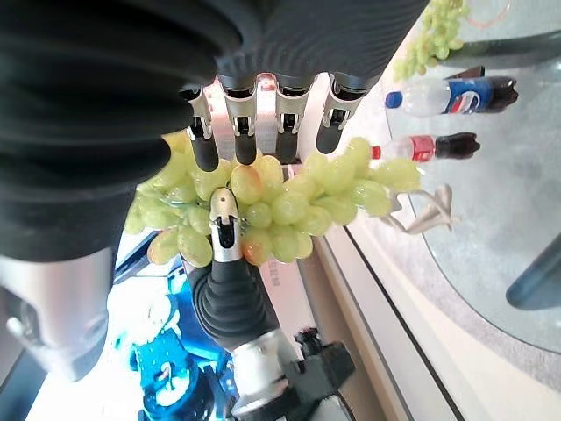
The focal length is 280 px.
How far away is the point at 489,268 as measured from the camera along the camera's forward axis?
0.60 metres

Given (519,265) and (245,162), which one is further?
(519,265)

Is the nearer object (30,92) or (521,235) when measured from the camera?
(30,92)

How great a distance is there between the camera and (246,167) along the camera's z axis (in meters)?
0.18

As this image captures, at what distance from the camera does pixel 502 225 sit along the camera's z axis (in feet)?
1.80

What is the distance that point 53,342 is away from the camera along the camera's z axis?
6.0cm

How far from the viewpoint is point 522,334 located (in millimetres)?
542

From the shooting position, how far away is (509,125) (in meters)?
0.51

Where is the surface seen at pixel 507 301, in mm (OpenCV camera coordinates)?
(491, 159, 565)

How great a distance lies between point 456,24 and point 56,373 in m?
0.83

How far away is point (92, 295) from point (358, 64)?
96mm

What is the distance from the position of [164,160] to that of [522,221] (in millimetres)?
663

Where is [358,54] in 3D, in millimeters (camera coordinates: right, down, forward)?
(26, -48, 80)

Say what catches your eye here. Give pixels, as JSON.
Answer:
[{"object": "grapes", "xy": [280, 202]}]

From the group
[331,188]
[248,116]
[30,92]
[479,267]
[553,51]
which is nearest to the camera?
[30,92]

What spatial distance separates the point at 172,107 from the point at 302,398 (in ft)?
0.70

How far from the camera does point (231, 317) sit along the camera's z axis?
0.665 ft

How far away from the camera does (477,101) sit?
1.584 ft
